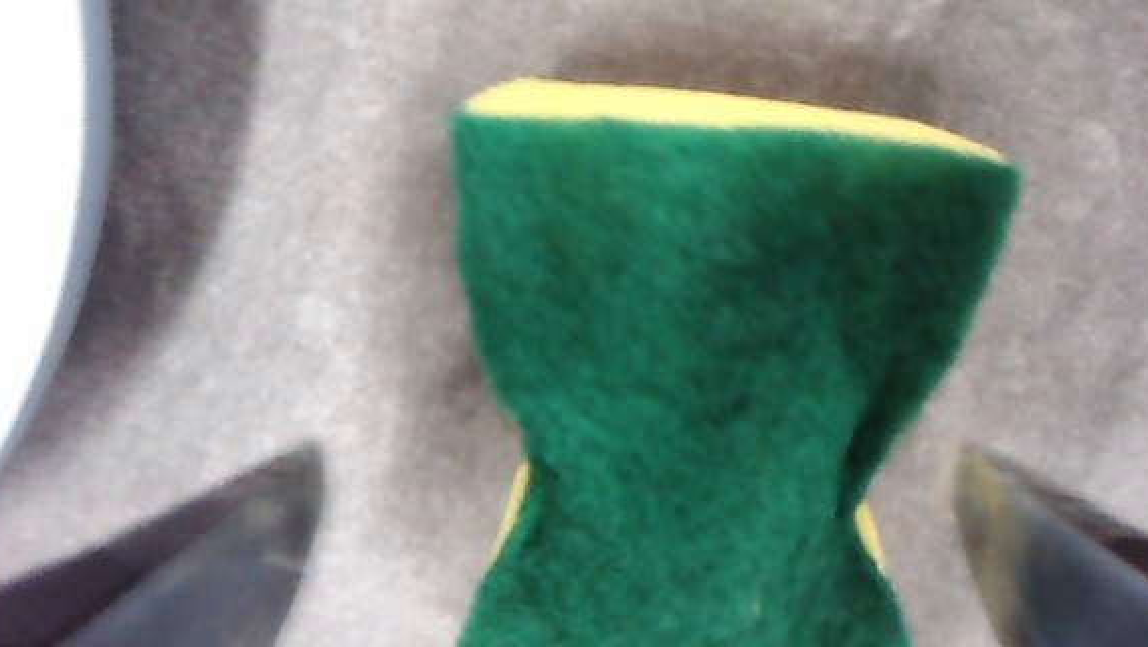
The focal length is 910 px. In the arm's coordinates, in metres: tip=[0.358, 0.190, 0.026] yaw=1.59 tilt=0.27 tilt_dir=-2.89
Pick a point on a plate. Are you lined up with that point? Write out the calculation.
Plate: pixel (21, 130)
Where the gripper would land: (641, 464)
Error right in the image ≈ -0.089 m
Error up in the image ≈ 0.047 m
Image right, in the arm's axes = (cos(yaw), sin(yaw)) = (cos(1.59), sin(1.59)) = (-0.019, 1.000)
Image up, in the arm's axes = (-sin(yaw), cos(yaw)) = (-1.000, -0.019)
Move = error right × image right + error up × image up = -0.089 × (-0.019, 1.000) + 0.047 × (-1.000, -0.019) = (-0.045, -0.090) m
Target = tip + move = (0.358, 0.190) + (-0.045, -0.090) = (0.313, 0.100) m
Length of the move = √((-0.045)² + (-0.090)²) = 0.101 m
Lined up (within 0.02 m)? 0.101 ≥ 0.02, so no
